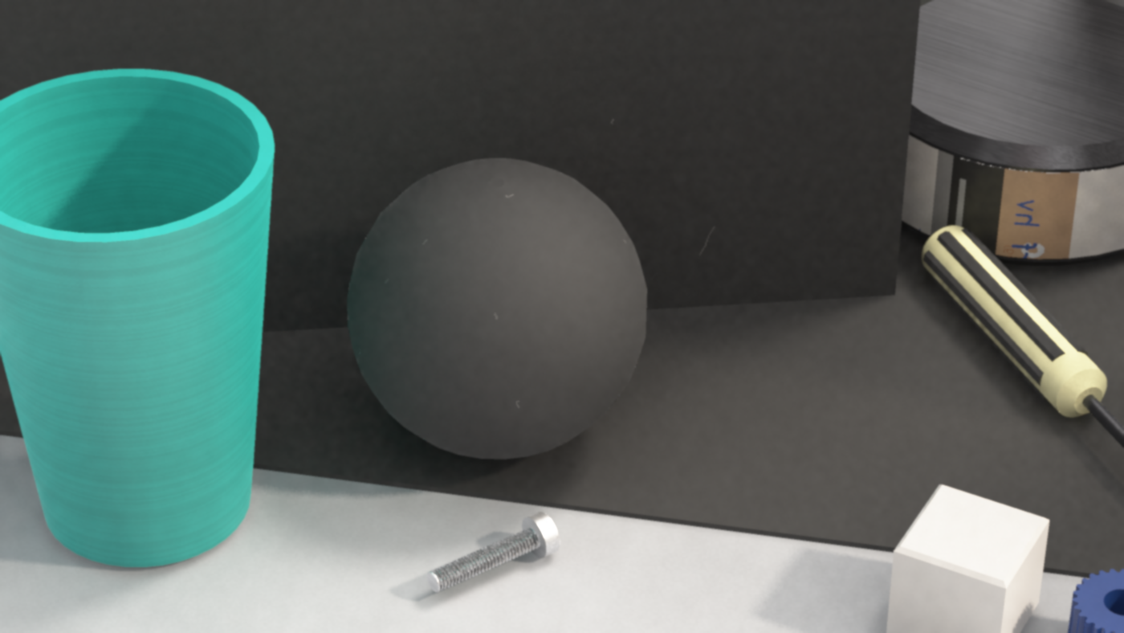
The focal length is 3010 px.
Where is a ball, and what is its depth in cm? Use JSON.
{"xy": [497, 308], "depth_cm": 63.7}
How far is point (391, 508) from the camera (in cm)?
66.8
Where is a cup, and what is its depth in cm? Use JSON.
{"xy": [136, 308], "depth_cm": 60.0}
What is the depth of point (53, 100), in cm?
63.6
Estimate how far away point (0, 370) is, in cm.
70.6
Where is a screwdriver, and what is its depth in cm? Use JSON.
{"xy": [1018, 325], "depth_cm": 70.2}
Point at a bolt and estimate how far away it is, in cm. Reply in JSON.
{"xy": [506, 549], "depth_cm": 64.7}
